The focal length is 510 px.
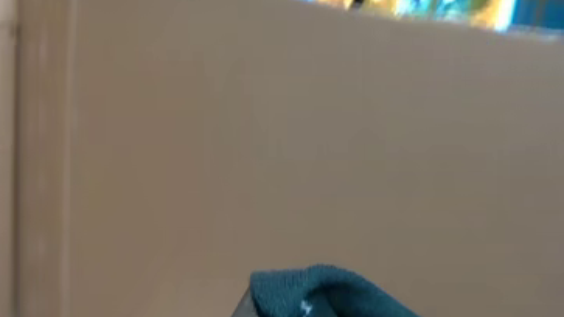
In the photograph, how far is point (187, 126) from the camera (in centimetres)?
71.9

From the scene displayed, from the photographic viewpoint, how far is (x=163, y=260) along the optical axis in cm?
80.2

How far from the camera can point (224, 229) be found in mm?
756

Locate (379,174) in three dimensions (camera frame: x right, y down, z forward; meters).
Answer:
(0.130, 0.021, 0.675)

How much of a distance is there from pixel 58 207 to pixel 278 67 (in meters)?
0.44

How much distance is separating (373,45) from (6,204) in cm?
64.4

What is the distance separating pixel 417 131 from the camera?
0.65 m

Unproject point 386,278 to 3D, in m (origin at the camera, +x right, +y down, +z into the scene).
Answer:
(0.147, 0.170, 0.723)

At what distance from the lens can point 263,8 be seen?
2.109 ft

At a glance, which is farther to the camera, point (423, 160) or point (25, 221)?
point (25, 221)

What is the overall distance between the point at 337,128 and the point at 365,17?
14.7 cm

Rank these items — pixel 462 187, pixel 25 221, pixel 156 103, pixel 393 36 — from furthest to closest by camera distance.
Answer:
pixel 25 221 > pixel 156 103 > pixel 462 187 > pixel 393 36

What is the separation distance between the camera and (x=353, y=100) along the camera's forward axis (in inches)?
25.66

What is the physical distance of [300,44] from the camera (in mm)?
645

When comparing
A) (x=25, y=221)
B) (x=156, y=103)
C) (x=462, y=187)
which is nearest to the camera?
(x=462, y=187)

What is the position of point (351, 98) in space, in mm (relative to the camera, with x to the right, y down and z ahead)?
(91, -78, 651)

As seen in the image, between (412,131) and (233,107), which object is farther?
(233,107)

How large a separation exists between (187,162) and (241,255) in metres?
0.16

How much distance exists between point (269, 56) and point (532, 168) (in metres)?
0.36

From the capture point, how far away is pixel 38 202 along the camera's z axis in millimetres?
833

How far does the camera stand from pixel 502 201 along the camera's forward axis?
0.65m

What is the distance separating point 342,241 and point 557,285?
0.29 m

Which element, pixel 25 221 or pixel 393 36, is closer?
pixel 393 36
